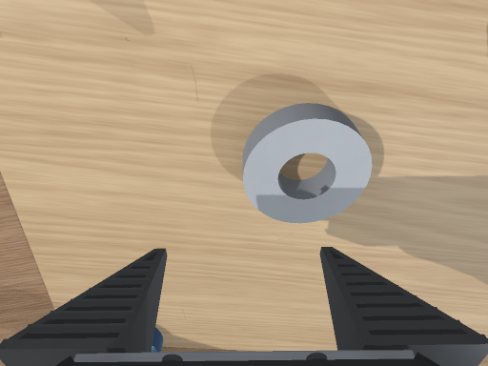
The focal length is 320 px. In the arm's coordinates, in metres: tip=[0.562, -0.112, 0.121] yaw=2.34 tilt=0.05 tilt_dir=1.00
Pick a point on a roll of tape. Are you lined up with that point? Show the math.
Roll of tape: at (300, 137)
Going straight down, the gripper lands at: (241, 151)
Offset right in the picture ≈ 0.030 m
Offset up in the picture ≈ 0.018 m
Picture right, in the arm's axes = (cos(yaw), sin(yaw)) = (cos(2.34), sin(2.34)) = (-0.696, 0.718)
Picture up, in the arm's axes = (-sin(yaw), cos(yaw)) = (-0.718, -0.696)
Move = offset right · picture right + offset up · picture up = 0.030 · (-0.696, 0.718) + 0.018 · (-0.718, -0.696) = (-0.034, 0.009) m
Goal = tip + move = (0.562, -0.112) + (-0.034, 0.009) = (0.528, -0.103) m
Length of the move = √((-0.034)² + 0.009²) = 0.035 m
Lined up (within 0.02 m)? 0.035 ≥ 0.02, so no
